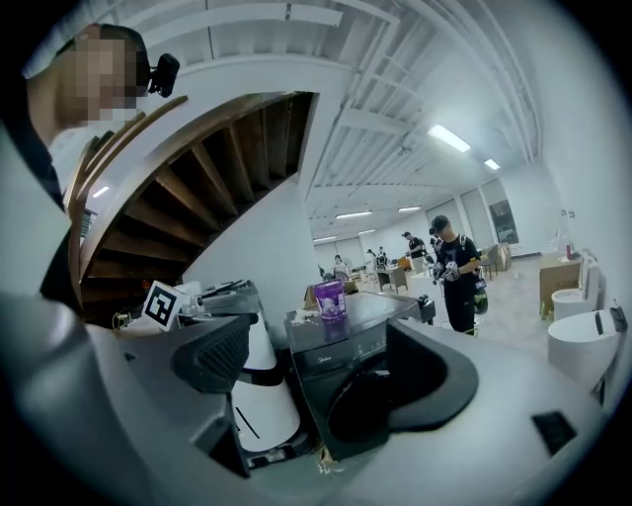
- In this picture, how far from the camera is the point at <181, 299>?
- 7.6 inches.
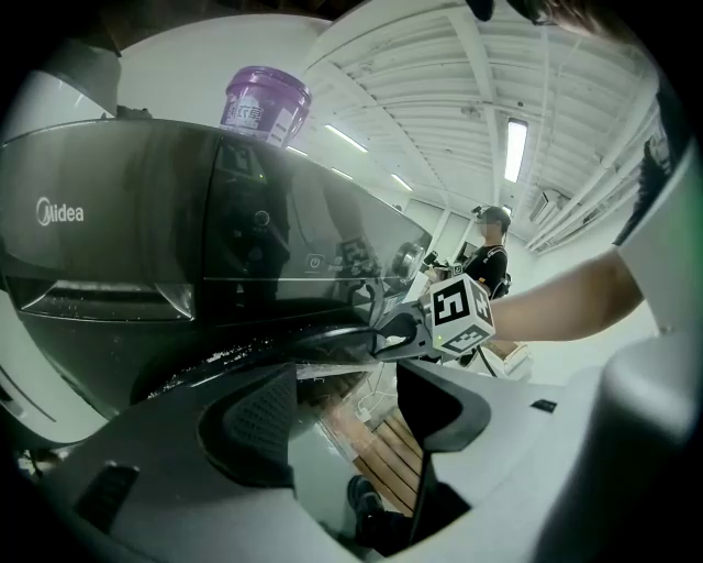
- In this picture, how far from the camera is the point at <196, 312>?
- 3.8 inches.
